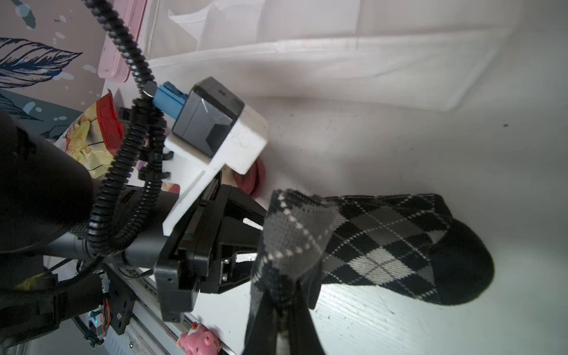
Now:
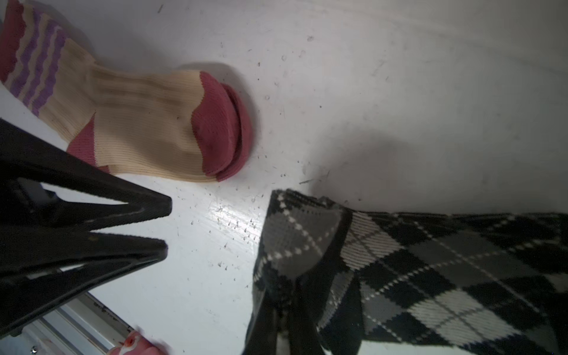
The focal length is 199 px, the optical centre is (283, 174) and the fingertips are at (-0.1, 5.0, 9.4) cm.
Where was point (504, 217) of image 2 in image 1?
[406, 196]
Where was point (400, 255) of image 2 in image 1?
[345, 225]
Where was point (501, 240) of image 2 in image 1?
[404, 211]
